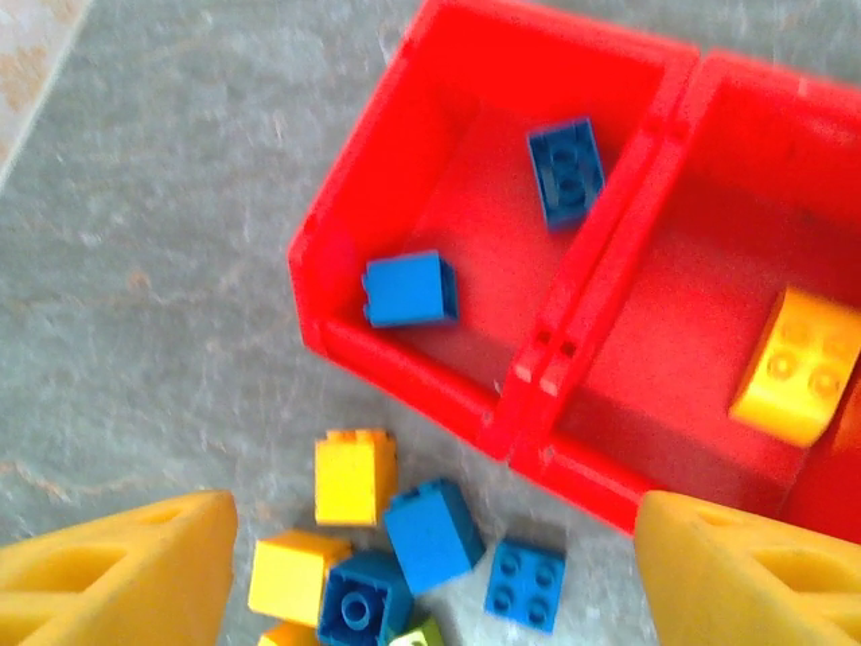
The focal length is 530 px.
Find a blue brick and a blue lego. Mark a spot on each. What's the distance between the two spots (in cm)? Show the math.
Blue brick: at (435, 537), depth ≈ 23.9 cm
Blue lego: at (410, 290), depth ≈ 26.0 cm
Difference in the image plane ≈ 11.4 cm
Depth difference = 26.0 - 23.9 = 2.1 cm
Total distance = √(difference in the image plane² + depth difference²) = √(11.4² + 2.1²) = 11.6 cm
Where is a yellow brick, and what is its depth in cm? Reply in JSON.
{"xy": [293, 559], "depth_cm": 25.7}
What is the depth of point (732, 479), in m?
0.23
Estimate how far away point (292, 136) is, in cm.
33.9
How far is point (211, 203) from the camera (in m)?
0.35
